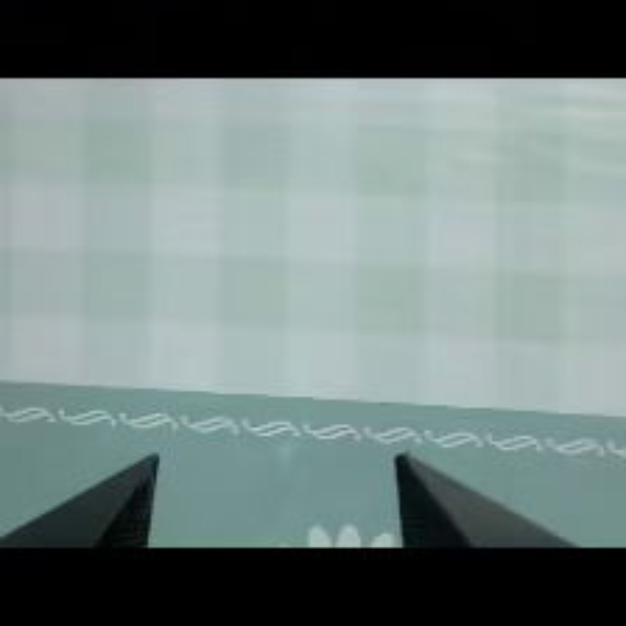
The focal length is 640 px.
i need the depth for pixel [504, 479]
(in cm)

37 centimeters.

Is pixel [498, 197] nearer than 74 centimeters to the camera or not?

Yes.

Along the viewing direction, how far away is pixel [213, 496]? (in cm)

37 centimeters.

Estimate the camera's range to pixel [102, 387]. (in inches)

15 inches.

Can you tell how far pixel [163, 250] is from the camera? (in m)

0.37 meters.

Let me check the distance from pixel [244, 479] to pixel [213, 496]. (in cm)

2 centimeters.

